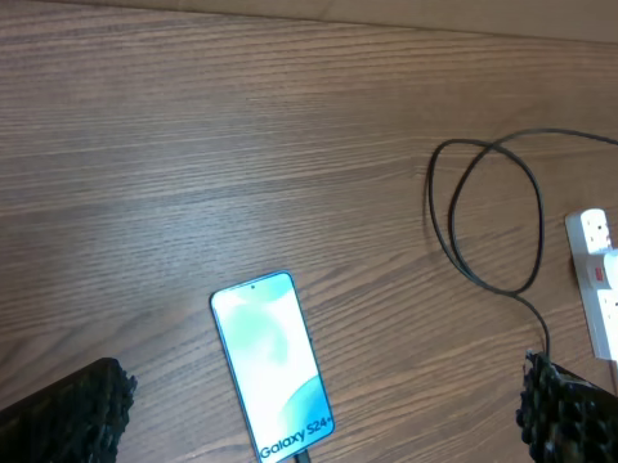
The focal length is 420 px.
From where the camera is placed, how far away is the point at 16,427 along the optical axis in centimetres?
6.7

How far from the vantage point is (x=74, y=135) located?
0.337 meters

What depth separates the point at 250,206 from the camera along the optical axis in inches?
15.26

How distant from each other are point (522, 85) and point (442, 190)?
0.222 m

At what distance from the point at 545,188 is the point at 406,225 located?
24.6 cm

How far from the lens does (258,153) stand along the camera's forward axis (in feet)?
1.301

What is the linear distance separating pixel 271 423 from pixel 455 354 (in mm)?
223

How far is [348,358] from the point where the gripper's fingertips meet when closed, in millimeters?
329

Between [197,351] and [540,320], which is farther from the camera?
[540,320]

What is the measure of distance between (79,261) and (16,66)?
156 mm

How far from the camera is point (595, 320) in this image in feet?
1.808

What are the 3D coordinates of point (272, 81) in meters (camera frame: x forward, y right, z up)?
(0.410, -0.035, 0.146)

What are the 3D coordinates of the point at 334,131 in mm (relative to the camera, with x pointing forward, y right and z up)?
(432, 26, 103)

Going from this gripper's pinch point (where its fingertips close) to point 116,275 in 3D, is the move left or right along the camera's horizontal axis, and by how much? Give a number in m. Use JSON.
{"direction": "left", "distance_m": 0.155}

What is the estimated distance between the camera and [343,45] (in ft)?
1.473

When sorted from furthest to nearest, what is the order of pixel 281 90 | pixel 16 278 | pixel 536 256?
pixel 536 256 → pixel 281 90 → pixel 16 278

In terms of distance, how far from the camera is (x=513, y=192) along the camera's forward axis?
53.0cm

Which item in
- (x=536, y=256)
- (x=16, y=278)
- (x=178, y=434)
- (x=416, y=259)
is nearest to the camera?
(x=16, y=278)

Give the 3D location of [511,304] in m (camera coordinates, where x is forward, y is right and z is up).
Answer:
(0.507, 0.253, -0.091)

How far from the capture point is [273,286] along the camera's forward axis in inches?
14.86

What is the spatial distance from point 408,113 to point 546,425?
0.432 metres

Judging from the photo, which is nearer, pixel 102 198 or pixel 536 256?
pixel 102 198

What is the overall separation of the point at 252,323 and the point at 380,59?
0.318 m

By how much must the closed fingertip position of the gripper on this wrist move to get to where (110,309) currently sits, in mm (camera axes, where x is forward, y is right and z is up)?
(238, -159, -27)

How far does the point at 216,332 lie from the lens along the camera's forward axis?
0.362 m

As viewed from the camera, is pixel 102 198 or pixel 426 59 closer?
pixel 102 198

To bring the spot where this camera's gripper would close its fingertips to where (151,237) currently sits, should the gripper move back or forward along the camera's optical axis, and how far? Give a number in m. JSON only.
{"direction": "forward", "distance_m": 0.256}
